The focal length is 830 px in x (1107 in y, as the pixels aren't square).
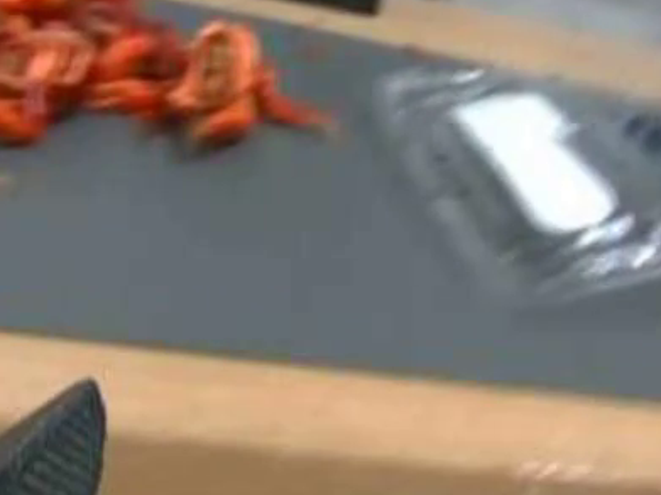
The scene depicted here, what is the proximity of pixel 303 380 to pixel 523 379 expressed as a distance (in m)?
0.077

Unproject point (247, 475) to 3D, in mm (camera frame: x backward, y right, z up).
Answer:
(-224, -22, -47)

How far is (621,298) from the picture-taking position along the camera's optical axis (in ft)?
1.113

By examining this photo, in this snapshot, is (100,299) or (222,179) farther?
(222,179)

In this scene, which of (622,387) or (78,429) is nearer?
(78,429)

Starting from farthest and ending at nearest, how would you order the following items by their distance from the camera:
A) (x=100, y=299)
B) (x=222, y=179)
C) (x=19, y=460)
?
(x=222, y=179) > (x=100, y=299) > (x=19, y=460)

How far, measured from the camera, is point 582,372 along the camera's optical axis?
28.3 centimetres

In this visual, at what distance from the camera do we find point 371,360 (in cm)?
26.4

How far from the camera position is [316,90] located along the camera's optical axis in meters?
0.501

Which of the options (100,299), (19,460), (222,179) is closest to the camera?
(19,460)

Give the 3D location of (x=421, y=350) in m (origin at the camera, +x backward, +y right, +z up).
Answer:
(-0.276, 0.031, -0.026)

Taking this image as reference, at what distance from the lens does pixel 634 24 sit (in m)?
3.095

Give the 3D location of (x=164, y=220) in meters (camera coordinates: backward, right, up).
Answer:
(-0.316, -0.062, 0.007)

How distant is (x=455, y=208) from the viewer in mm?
383

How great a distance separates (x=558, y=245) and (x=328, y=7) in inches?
16.27

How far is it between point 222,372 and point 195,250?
0.208ft

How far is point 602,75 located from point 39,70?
20.80 inches

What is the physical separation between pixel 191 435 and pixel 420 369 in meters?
0.081

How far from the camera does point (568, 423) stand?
259mm

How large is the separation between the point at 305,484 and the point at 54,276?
0.102 m

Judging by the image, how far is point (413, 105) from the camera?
50.6 cm

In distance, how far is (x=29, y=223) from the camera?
0.293 m

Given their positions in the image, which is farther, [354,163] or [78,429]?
[354,163]
